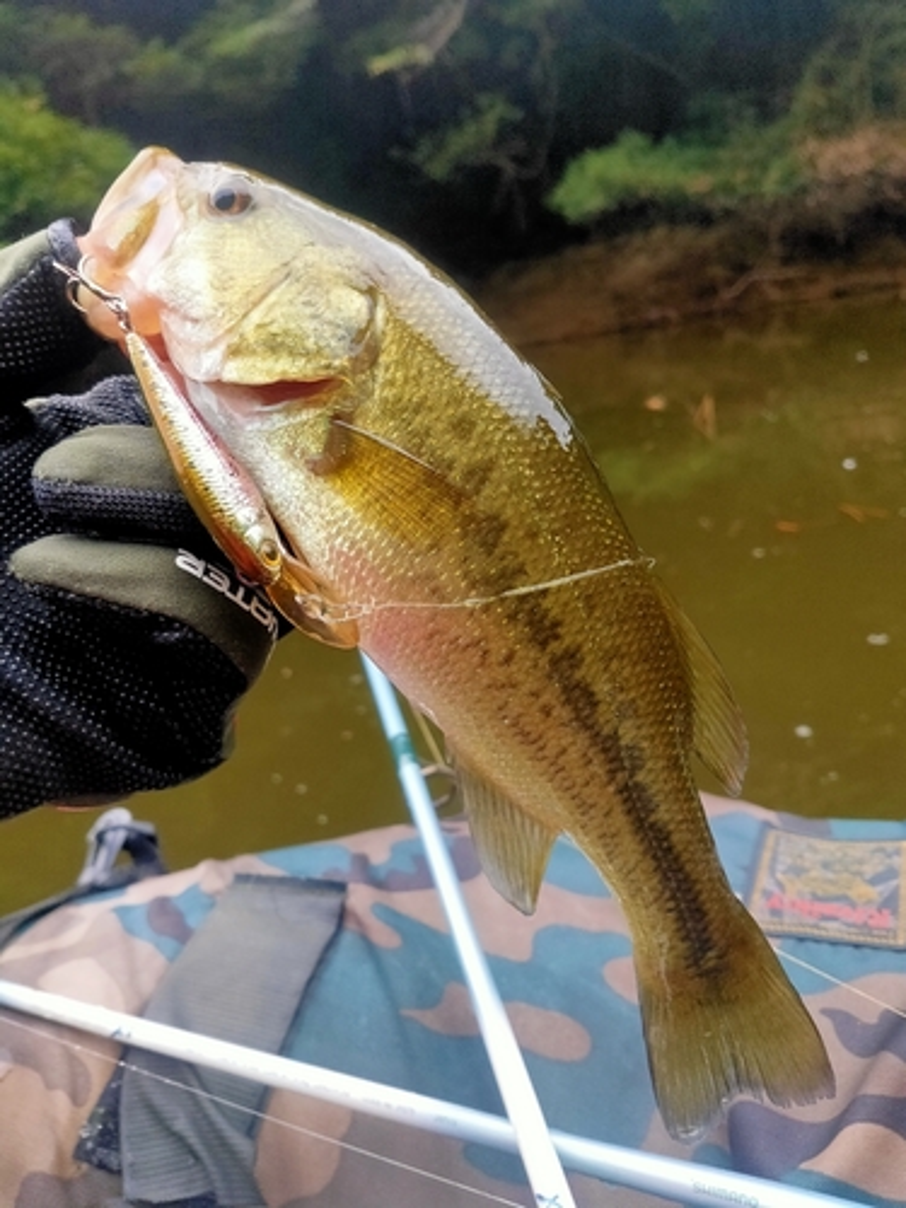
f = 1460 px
How long is the largemouth bass at pixel column 467, row 578 in actual size?
[a] 59mm
[b] 300mm
[c] 175mm
[d] 102mm
[b] 300mm
